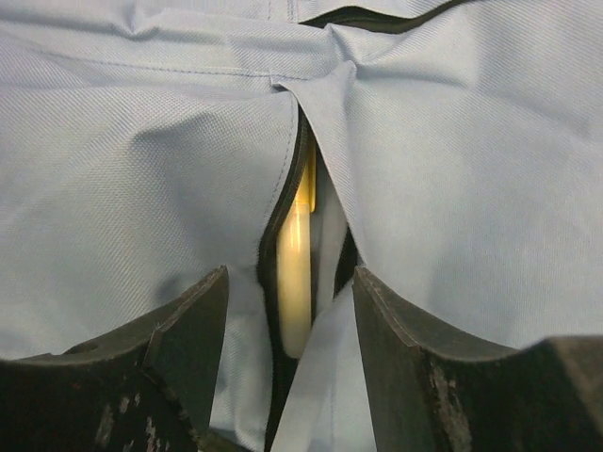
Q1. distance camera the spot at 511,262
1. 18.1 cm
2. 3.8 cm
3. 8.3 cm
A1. 1.

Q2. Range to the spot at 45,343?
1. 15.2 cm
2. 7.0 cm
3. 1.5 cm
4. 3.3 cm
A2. 1.

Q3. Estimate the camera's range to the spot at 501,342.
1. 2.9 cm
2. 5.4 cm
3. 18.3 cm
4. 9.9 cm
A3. 3.

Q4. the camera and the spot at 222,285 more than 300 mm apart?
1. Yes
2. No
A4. 2.

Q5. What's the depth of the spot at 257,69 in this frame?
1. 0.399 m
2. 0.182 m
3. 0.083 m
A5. 2.

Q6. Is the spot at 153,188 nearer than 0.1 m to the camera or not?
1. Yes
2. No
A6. 2.

